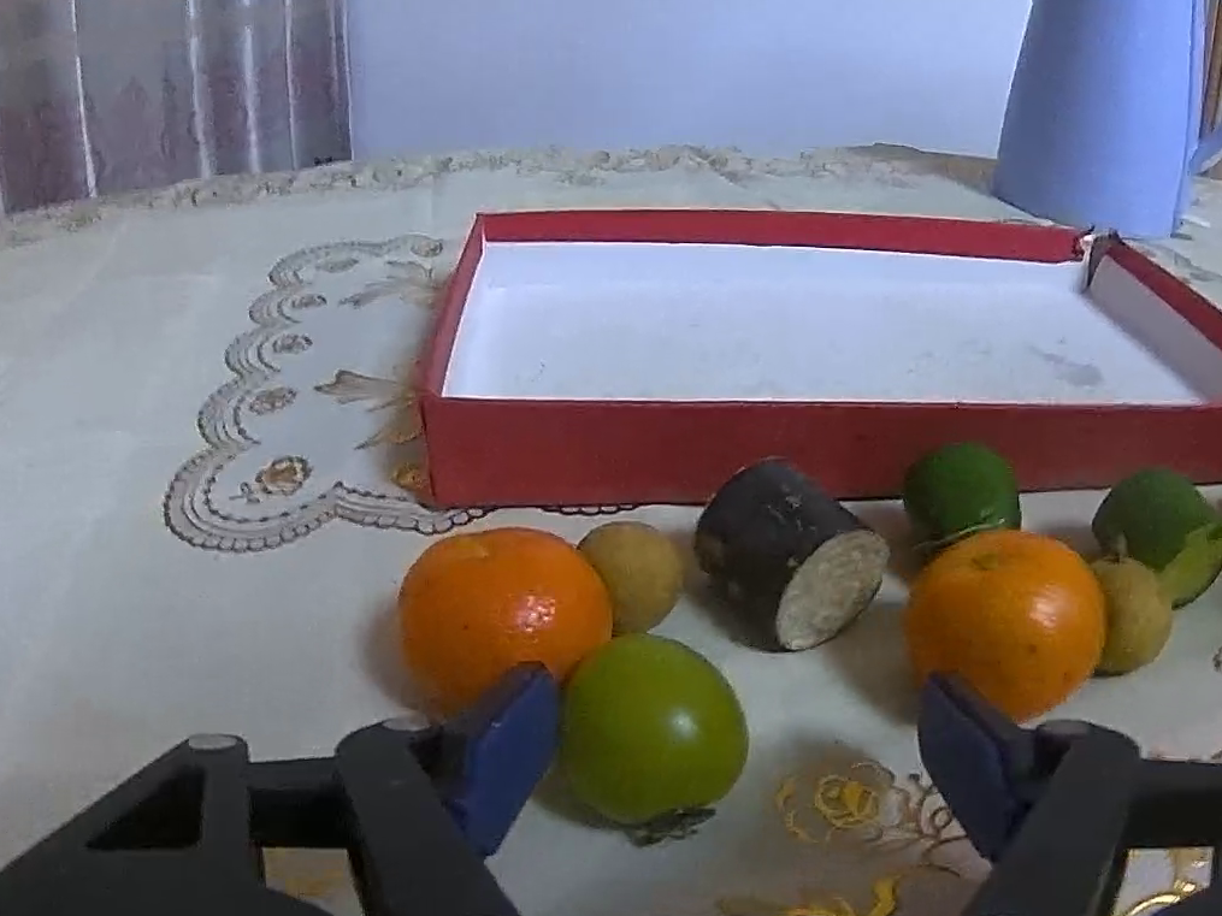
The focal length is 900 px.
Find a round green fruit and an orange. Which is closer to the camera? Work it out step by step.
Round green fruit: at (649, 722), depth ≈ 15.2 cm
Orange: at (1010, 614), depth ≈ 17.3 cm
Comparison: 15.2 < 17.3
Closer to the camera: round green fruit
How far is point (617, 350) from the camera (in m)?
0.34
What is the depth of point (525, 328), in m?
0.35
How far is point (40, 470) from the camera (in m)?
0.24
